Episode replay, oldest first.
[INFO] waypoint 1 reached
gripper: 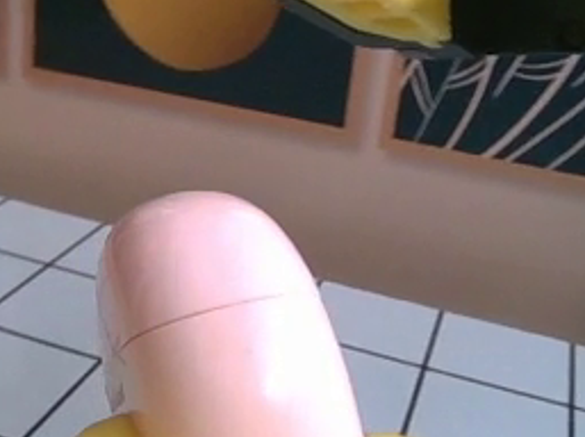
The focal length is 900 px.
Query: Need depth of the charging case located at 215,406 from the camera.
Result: ~3.1 in
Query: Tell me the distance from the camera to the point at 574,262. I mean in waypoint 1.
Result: ~29.7 in
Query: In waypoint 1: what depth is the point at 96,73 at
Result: ~32.6 in
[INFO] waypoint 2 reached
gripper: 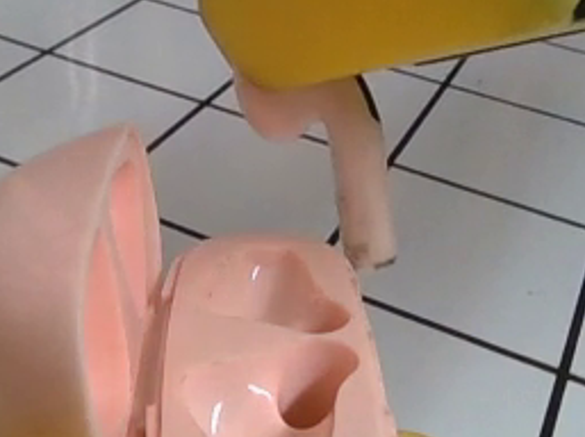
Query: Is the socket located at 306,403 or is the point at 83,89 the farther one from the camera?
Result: the point at 83,89
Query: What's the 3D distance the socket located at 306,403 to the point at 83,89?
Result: ~15.7 in
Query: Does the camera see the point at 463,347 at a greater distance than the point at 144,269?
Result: yes
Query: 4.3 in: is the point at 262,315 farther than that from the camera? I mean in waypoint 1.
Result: no
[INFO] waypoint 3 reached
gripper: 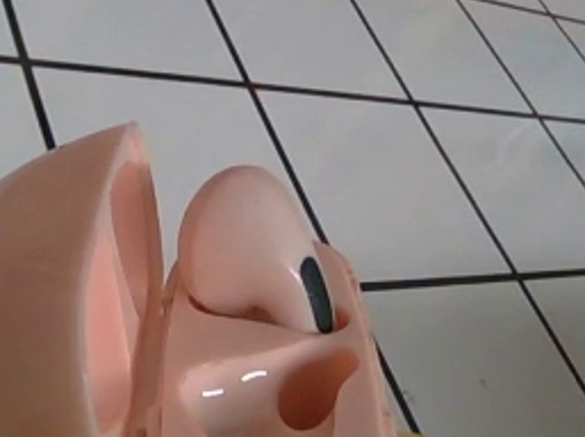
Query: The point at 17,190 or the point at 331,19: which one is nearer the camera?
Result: the point at 17,190
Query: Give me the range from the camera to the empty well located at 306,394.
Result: ~3.3 in
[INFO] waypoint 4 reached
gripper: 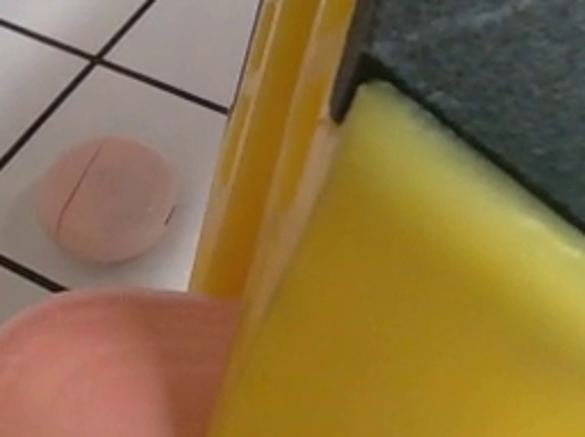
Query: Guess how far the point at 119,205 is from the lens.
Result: ~12.3 in
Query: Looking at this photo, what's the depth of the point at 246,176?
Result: ~3.6 in
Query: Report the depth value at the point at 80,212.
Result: ~12.2 in
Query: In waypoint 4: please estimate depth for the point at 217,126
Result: ~14.1 in
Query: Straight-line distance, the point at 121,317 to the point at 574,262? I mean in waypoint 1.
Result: ~28.1 in
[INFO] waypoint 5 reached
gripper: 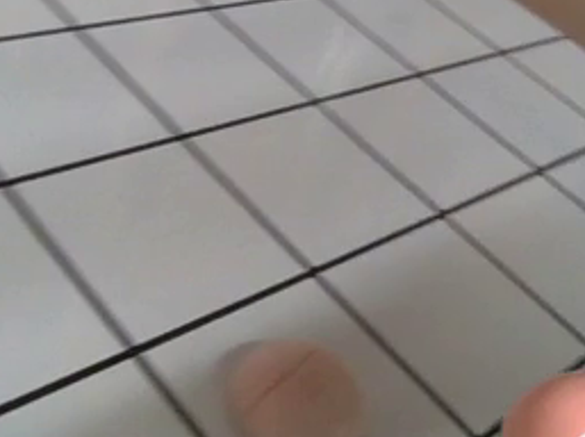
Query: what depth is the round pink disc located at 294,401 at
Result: ~13.1 in
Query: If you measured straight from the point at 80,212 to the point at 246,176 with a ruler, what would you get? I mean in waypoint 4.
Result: ~9.0 in
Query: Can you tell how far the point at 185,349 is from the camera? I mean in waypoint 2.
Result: ~3.2 in
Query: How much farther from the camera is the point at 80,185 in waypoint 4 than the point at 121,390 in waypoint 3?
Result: 9.6 in
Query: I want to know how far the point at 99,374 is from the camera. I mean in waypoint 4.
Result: ~2.9 in
